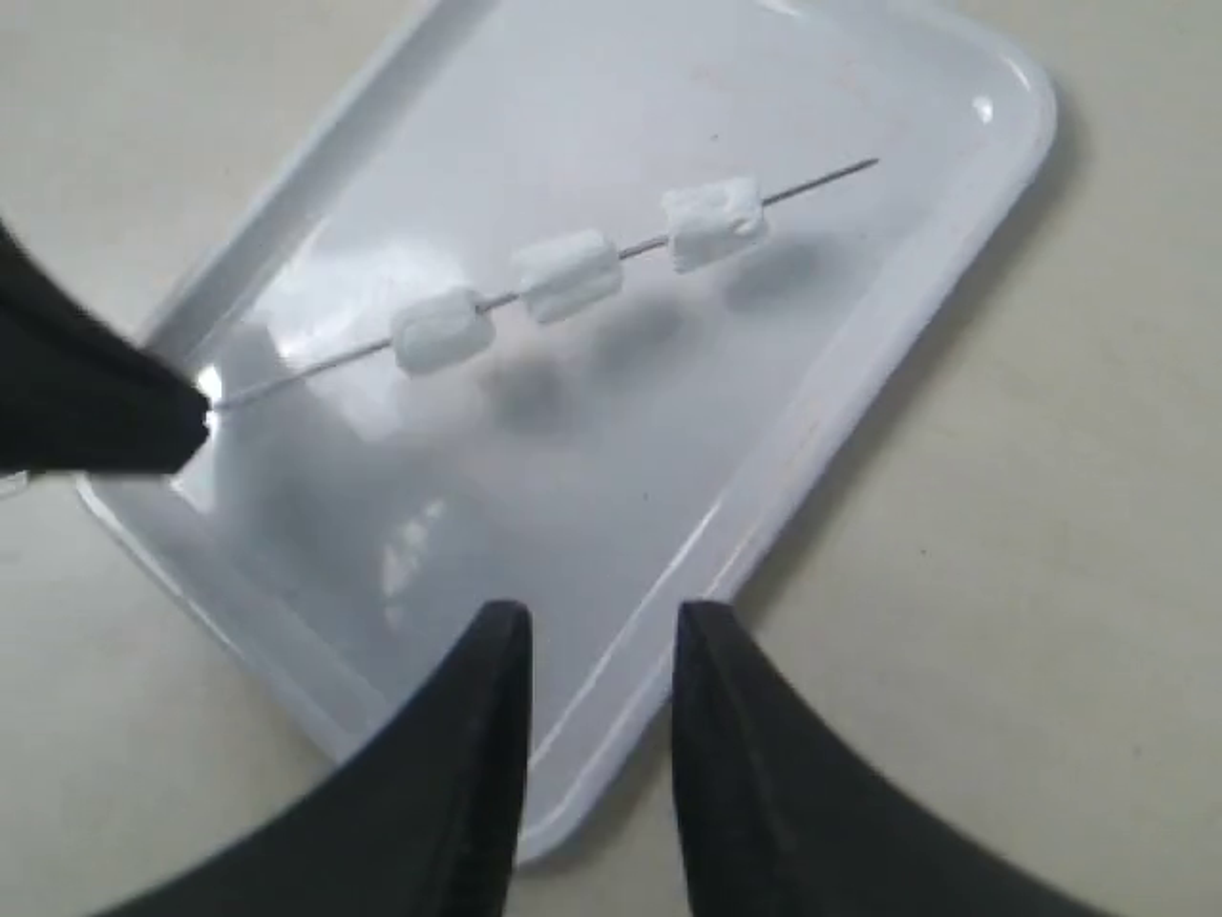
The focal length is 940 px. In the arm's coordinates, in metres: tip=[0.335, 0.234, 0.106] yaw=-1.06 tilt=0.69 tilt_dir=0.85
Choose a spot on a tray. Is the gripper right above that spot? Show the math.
Tray: pixel (600, 472)
Where the gripper would land: (725, 681)
Error right in the picture ≈ -0.033 m
Error up in the picture ≈ 0.054 m
Picture right, in the arm's axes = (cos(yaw), sin(yaw)) = (cos(-1.06), sin(-1.06)) = (0.489, -0.872)
Picture up, in the arm's axes = (-sin(yaw), cos(yaw)) = (0.872, 0.489)
Move = error right · picture right + error up · picture up = -0.033 · (0.489, -0.872) + 0.054 · (0.872, 0.489) = (0.031, 0.055) m
New position = tip + move = (0.335, 0.234) + (0.031, 0.055) = (0.366, 0.289) m
Distance to move = √(0.031² + 0.055²) = 0.063 m
Lined up (within 0.02 m)? 0.063 ≥ 0.02, so no
